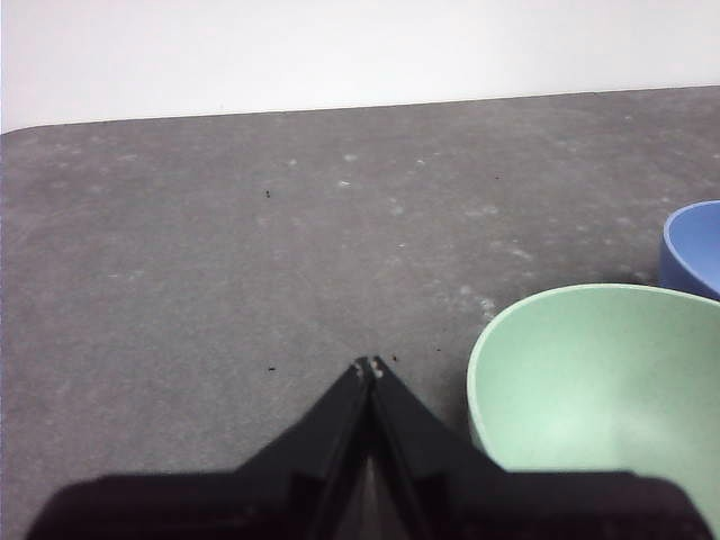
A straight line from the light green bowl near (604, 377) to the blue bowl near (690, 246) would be 12.8cm long.
